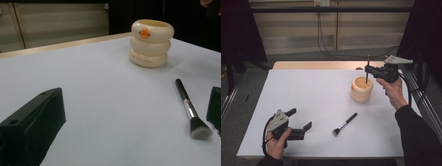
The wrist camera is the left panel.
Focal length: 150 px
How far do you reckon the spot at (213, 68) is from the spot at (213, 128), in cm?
24
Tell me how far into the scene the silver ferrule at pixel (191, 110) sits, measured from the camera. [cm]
23
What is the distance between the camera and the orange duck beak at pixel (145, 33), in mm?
323
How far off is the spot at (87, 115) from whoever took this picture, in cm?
23
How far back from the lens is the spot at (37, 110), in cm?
7
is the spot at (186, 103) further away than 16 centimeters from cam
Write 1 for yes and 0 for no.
1
